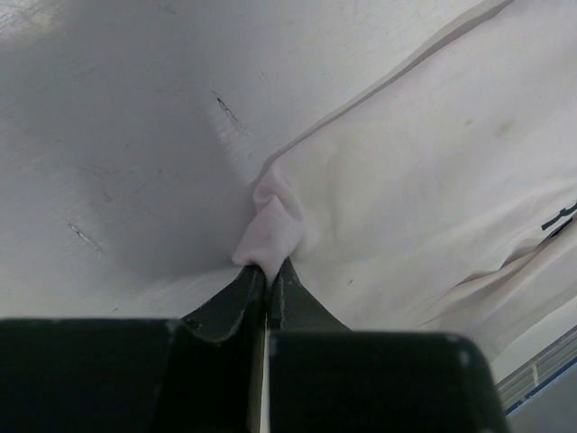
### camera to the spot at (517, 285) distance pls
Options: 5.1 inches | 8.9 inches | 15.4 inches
8.9 inches

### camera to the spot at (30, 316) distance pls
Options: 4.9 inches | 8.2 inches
4.9 inches

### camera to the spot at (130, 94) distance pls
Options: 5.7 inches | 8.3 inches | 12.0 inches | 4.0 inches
4.0 inches

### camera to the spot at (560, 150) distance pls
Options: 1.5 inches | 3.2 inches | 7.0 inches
7.0 inches

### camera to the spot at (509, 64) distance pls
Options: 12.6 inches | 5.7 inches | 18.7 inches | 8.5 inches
5.7 inches

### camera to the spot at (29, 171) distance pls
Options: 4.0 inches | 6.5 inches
4.0 inches

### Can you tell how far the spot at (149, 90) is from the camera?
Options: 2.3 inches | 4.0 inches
4.0 inches

